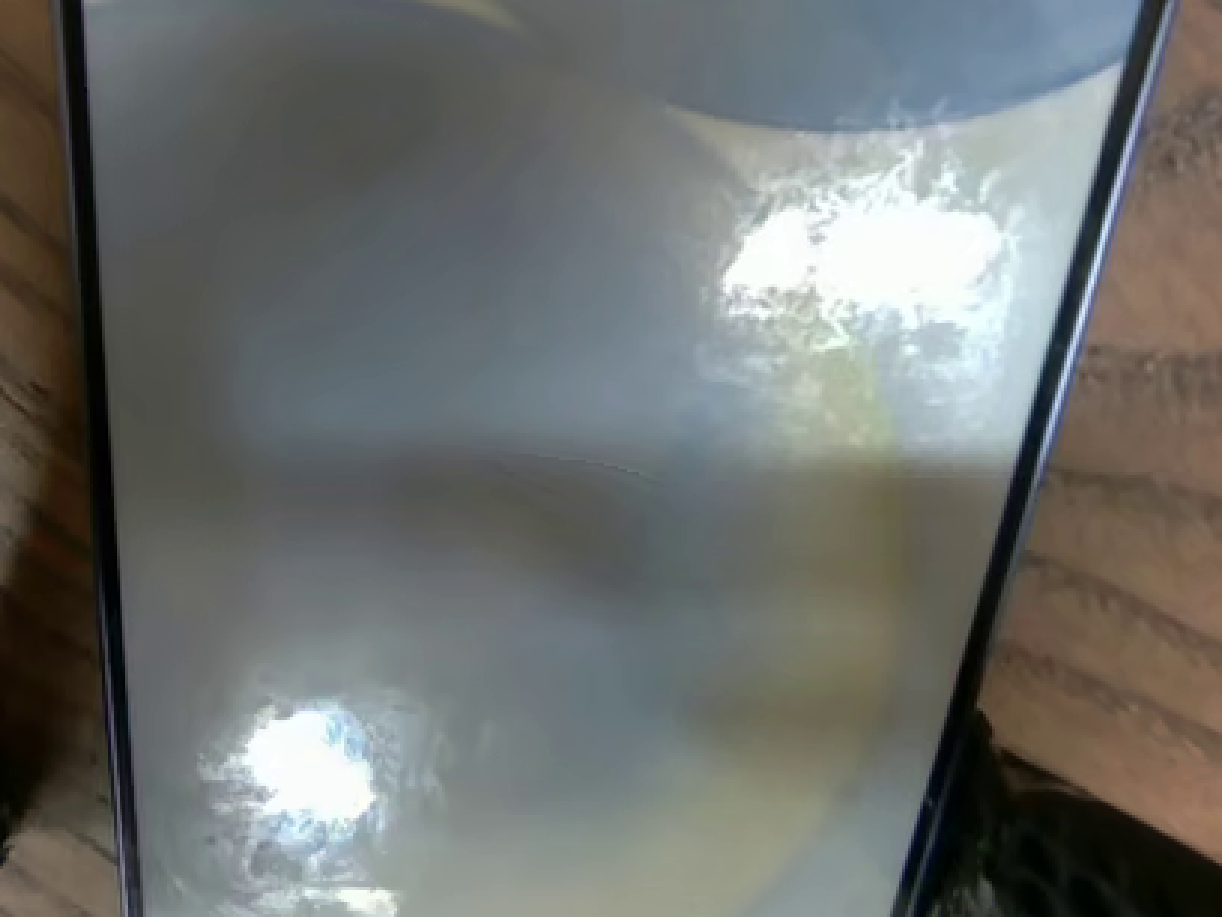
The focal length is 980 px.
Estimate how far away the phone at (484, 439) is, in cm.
8.4
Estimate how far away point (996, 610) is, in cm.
9.0
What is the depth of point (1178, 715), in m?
0.096
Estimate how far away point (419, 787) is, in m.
0.093
